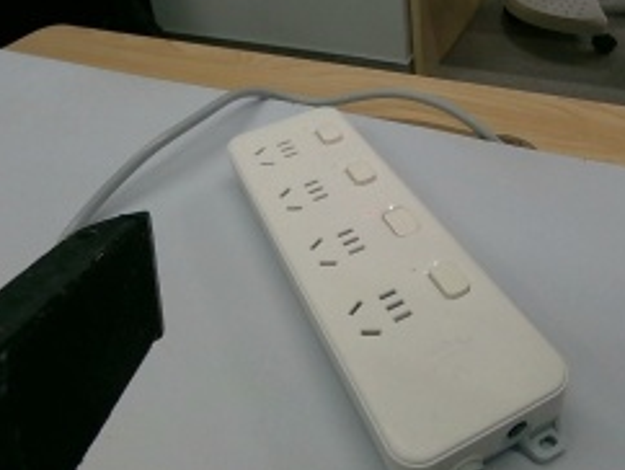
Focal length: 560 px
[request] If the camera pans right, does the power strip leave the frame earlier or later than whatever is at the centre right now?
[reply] Later
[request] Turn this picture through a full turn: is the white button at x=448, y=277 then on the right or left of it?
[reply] Right
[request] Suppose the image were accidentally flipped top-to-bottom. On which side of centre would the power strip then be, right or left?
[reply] Right
